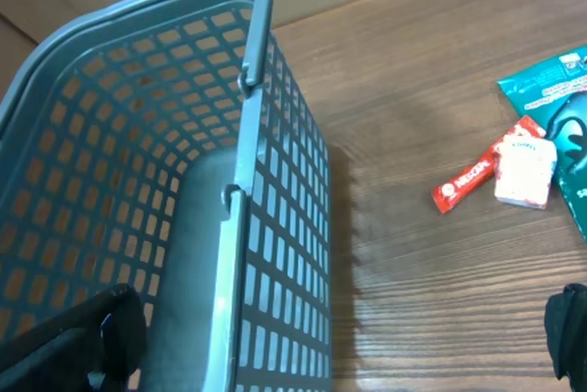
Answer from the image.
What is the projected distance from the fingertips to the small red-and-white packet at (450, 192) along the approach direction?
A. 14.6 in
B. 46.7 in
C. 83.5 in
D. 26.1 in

A.

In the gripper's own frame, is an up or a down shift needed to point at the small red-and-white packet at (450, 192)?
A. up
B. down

B.

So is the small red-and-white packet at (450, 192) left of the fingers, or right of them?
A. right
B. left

A.

